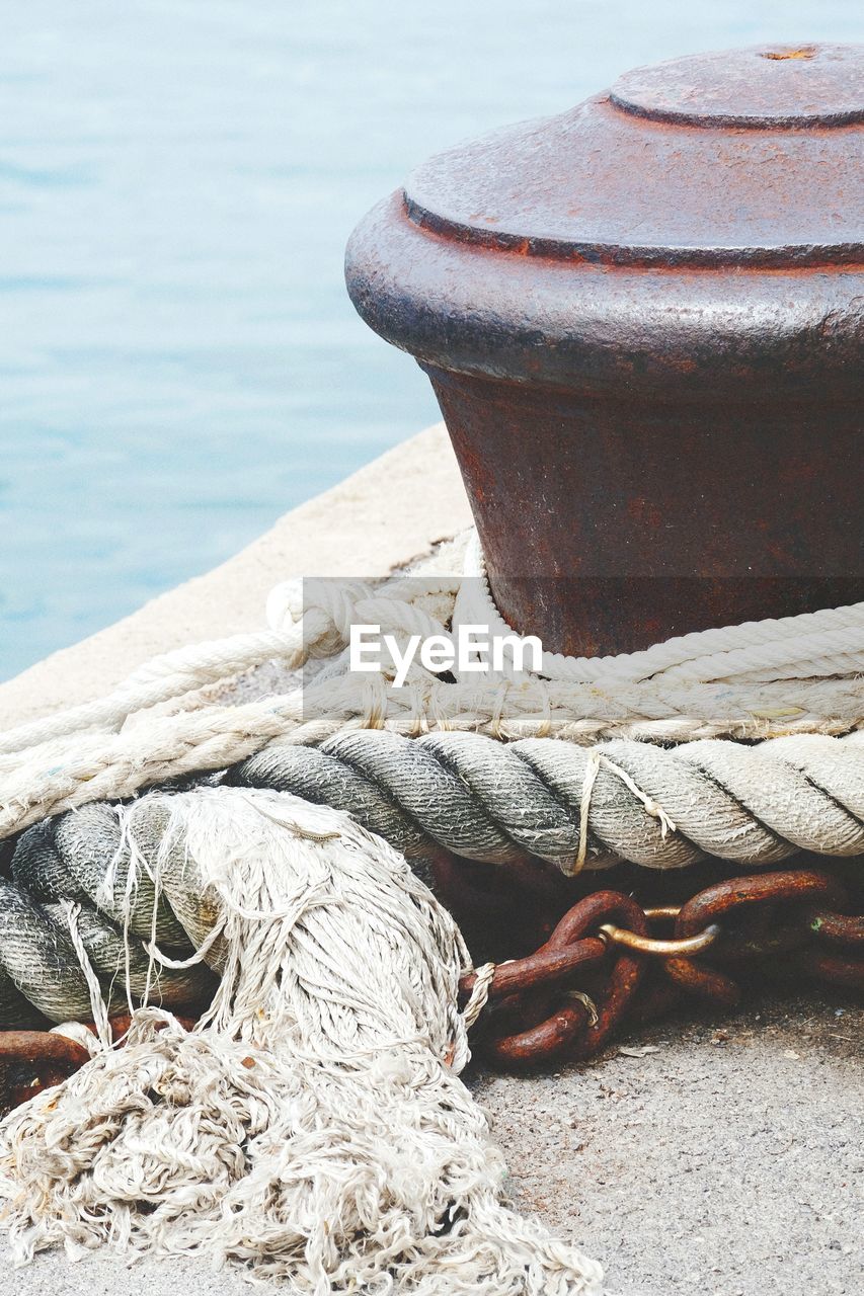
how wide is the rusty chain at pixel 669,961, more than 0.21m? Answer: No.
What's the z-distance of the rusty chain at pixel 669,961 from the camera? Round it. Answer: Around 1.8m.
